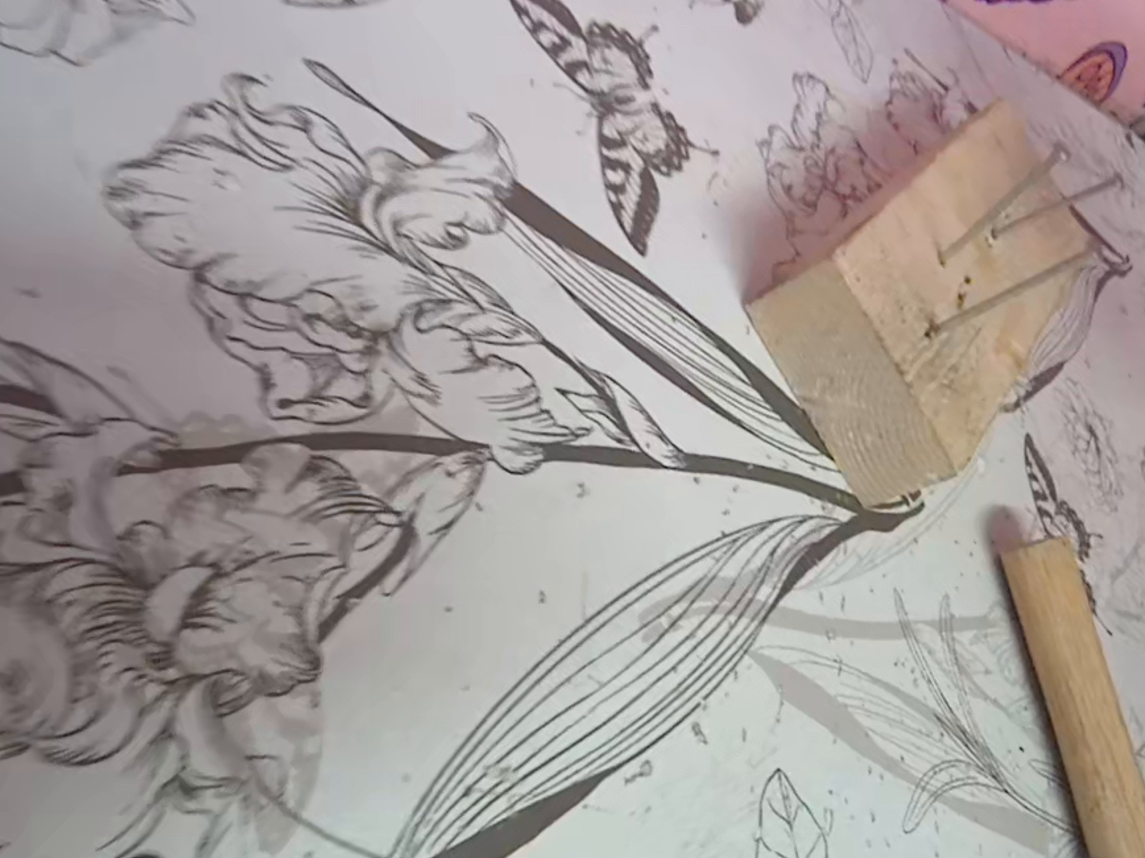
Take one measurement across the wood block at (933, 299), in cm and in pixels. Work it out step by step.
True span ≈ 8.3 cm
Opposite edges: (866, 220), (1010, 390)
Apparent span = √((1010 - 866)² + (390 - 220)²) = 223 px
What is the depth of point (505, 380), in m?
0.23
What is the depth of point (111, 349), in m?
0.18
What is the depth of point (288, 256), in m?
0.21
